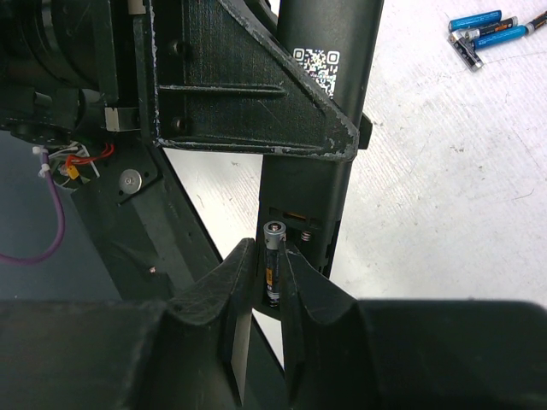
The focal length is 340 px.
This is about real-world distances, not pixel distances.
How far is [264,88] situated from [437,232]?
0.871 feet

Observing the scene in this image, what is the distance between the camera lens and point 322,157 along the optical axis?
130 millimetres

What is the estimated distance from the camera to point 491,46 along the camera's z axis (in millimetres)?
316

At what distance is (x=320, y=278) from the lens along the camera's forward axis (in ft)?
0.318

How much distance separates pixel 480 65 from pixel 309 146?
280mm

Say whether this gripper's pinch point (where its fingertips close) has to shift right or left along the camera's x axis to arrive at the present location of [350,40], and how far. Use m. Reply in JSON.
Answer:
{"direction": "right", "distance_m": 0.032}

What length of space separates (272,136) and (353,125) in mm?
32

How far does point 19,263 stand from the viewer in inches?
17.28

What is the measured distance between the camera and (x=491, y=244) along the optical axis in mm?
315

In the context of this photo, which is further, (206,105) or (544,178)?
(544,178)

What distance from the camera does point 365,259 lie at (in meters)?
0.341

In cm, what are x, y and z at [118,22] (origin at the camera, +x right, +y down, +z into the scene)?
(-5.9, -7.0, 12.9)

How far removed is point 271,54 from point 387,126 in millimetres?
243

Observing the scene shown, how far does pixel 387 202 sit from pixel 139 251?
0.936 ft

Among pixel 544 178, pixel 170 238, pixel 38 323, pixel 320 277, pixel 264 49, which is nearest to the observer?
pixel 38 323

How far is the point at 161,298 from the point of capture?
39.0 cm

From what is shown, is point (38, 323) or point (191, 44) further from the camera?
point (191, 44)

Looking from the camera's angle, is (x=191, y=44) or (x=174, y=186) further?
(x=174, y=186)

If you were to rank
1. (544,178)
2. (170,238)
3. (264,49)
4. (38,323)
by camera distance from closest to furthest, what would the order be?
(38,323)
(264,49)
(544,178)
(170,238)

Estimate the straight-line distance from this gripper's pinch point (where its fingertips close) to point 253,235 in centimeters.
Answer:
22.0

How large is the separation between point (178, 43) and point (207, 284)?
9.6 cm

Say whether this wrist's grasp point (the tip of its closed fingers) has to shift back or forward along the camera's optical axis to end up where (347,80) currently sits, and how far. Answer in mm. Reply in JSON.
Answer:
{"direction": "back", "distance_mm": 22}

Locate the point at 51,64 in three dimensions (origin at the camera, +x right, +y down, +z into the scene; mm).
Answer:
(-110, -69, 166)

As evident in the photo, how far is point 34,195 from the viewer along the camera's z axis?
0.436 metres

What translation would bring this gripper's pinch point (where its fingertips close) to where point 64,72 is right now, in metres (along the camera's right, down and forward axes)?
(-0.101, -0.085, 0.017)

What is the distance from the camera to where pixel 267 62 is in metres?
0.127

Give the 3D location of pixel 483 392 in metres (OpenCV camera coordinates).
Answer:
(0.018, 0.016, 0.029)
